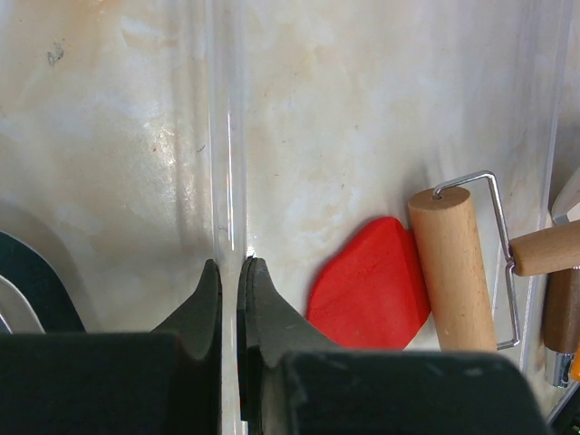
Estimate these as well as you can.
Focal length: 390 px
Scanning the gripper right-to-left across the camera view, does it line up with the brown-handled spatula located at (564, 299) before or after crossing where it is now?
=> before
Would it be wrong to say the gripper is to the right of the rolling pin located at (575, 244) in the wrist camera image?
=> yes
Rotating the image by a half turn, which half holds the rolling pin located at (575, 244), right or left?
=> left
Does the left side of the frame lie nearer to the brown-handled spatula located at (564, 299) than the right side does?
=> no
